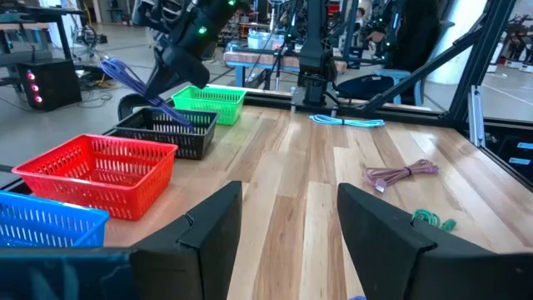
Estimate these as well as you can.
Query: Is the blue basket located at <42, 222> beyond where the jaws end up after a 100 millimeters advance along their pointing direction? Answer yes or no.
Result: Yes
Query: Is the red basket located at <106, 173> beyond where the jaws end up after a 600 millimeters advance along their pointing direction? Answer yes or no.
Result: No
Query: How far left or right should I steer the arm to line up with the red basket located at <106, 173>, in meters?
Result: Left by 0.253 meters
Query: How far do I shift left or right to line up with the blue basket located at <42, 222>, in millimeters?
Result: Left by 235 millimeters
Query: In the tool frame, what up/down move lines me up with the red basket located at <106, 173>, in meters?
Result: Down by 0.111 meters
